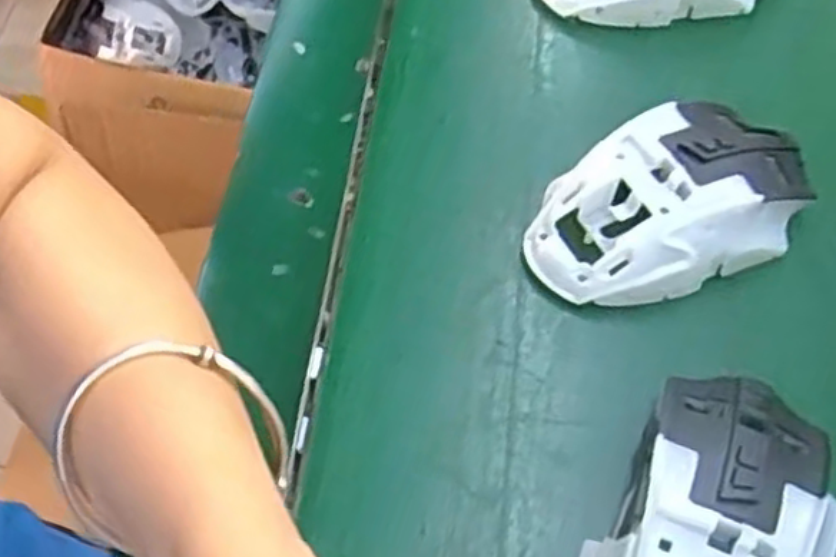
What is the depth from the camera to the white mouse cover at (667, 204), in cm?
35.6
